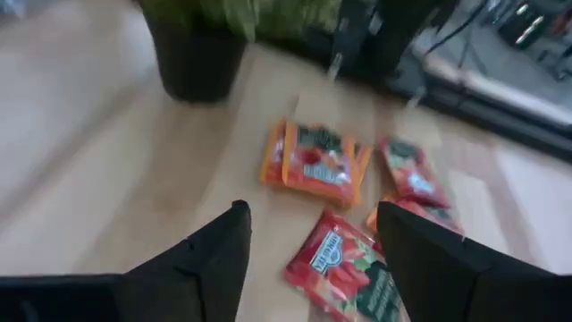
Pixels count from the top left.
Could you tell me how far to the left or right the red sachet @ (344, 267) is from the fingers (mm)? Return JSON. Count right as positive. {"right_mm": 29}
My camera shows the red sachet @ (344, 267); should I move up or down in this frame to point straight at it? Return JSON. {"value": "down"}
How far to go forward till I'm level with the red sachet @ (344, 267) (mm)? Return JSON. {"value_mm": 65}
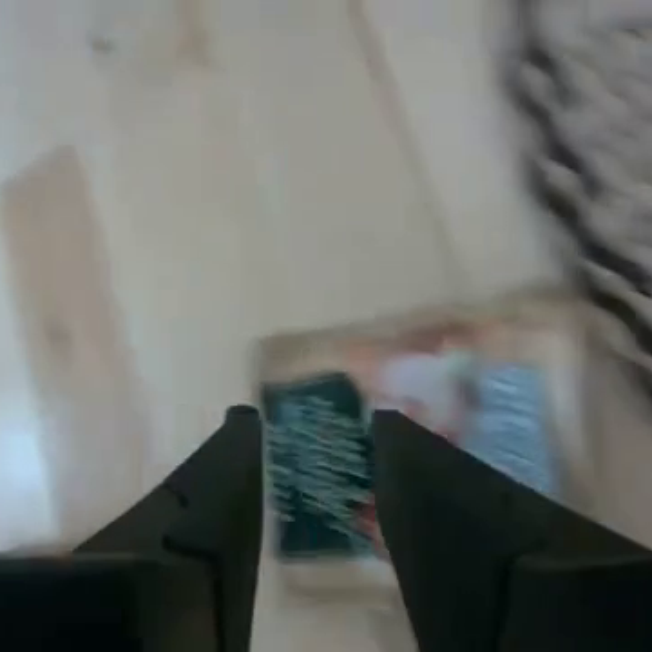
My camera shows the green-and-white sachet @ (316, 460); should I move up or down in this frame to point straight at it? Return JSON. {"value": "down"}
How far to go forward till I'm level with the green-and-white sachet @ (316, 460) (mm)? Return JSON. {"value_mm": 28}
